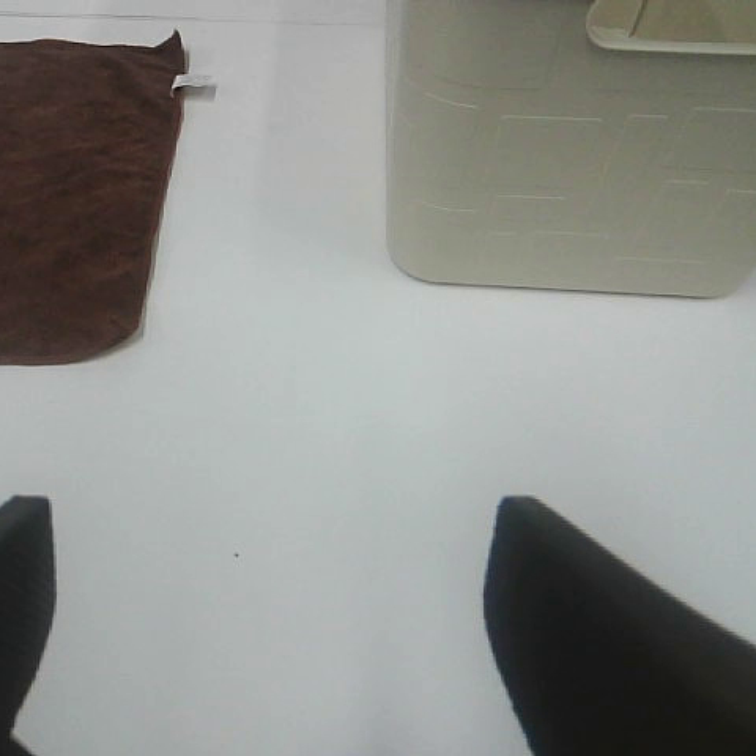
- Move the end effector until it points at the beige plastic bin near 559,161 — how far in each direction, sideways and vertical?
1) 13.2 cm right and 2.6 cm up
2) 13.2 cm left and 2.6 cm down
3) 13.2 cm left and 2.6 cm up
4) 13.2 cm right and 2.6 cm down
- 1
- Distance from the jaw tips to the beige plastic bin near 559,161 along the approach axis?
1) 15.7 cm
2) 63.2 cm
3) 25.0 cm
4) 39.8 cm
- 3
